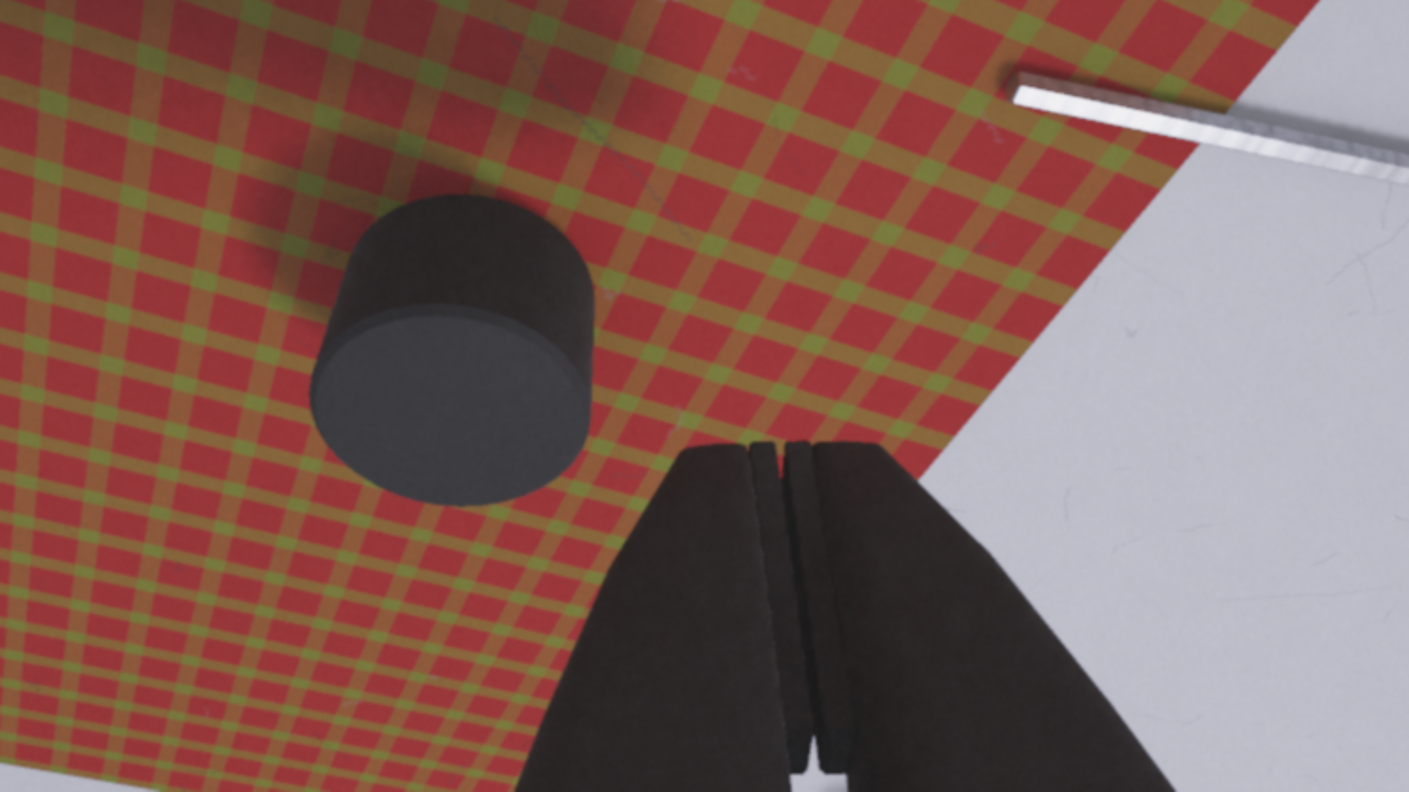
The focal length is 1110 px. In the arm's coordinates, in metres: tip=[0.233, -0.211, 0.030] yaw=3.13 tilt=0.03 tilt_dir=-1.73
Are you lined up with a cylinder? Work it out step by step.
Cylinder: pixel (459, 353)
Spot straight below the gripper: (742, 211)
Gap right in the picture ≈ -0.028 m
Gap up in the picture ≈ -0.001 m
Picture right, in the arm's axes = (cos(yaw), sin(yaw)) = (cos(3.13), sin(3.13)) = (-1.000, 0.012)
Picture up, in the arm's axes = (-sin(yaw), cos(yaw)) = (-0.012, -1.000)
Move = gap right × picture right + gap up × picture up = -0.028 × (-1.000, 0.012) + (-0.001) × (-0.012, -1.000) = (0.028, 0.001) m
Target = tip + move = (0.233, -0.211) + (0.028, 0.001) = (0.261, -0.210) m
Distance to move = √(0.028² + 0.001²) = 0.028 m
Lined up (within 0.02 m)? 0.028 ≥ 0.02, so no
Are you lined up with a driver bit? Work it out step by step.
Driver bit: pixel (1219, 131)
Spot straight below the gripper: (742, 211)
Gap right in the picture ≈ 0.047 m
Gap up in the picture ≈ 0.010 m
Picture right, in the arm's axes = (cos(yaw), sin(yaw)) = (cos(3.13), sin(3.13)) = (-1.000, 0.012)
Picture up, in the arm's axes = (-sin(yaw), cos(yaw)) = (-0.012, -1.000)
Move = gap right × picture right + gap up × picture up = 0.047 × (-1.000, 0.012) + 0.010 × (-0.012, -1.000) = (-0.047, -0.009) m
Target = tip + move = (0.233, -0.211) + (-0.047, -0.009) = (0.186, -0.220) m
Distance to move = √((-0.047)² + (-0.009)²) = 0.048 m
Lined up (within 0.02 m)? 0.048 ≥ 0.02, so no
